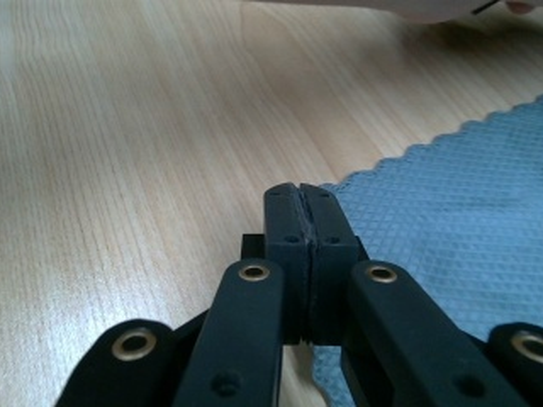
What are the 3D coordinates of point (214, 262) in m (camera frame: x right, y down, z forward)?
(-0.017, 0.018, 0.110)

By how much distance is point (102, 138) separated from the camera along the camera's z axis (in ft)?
0.430

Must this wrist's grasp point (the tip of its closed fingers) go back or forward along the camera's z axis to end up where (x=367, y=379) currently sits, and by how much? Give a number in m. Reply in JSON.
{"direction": "back", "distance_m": 0.046}

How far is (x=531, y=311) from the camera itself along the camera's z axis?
0.109 metres

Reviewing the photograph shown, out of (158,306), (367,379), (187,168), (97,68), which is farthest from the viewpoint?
(97,68)

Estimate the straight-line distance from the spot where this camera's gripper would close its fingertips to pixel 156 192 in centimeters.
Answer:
4.7

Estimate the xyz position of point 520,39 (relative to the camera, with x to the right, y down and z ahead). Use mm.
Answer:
(118, -77, 175)

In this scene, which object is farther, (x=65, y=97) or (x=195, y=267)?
(x=65, y=97)

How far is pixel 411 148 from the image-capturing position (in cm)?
13.7

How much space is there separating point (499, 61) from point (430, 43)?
0.103 feet

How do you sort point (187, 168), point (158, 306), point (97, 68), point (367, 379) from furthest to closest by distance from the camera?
1. point (97, 68)
2. point (187, 168)
3. point (158, 306)
4. point (367, 379)

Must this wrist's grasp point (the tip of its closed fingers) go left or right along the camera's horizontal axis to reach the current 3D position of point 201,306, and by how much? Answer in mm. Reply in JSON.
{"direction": "left", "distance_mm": 27}

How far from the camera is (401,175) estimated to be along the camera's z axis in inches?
5.12

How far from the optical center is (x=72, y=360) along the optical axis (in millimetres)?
94

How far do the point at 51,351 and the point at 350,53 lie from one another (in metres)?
0.156

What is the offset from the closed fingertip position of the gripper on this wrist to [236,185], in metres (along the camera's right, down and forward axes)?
(-0.019, -0.015, 0.012)

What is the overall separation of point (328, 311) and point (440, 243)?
2.32 inches

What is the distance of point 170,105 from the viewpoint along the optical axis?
0.462 feet

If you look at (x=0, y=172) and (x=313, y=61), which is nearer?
(x=0, y=172)

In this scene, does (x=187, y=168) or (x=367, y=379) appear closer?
(x=367, y=379)

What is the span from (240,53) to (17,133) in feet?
0.301

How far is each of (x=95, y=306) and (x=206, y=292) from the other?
0.101 ft

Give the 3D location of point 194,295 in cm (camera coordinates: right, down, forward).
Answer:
(-2.2, 2.7, 10.5)

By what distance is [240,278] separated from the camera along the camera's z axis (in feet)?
0.225

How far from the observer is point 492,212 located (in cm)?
12.5

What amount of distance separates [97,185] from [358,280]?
0.305 feet

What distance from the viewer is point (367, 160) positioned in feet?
0.438
